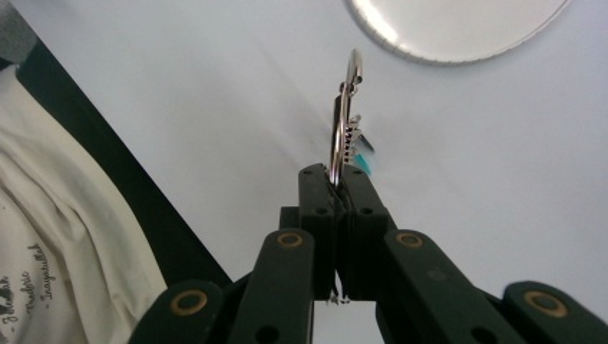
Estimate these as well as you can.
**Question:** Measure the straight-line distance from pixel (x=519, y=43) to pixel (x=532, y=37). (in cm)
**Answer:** 1.8

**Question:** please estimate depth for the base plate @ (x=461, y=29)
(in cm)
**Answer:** 22.2

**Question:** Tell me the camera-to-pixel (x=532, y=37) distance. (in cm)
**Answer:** 22.7

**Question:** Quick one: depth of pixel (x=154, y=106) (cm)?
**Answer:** 28.0

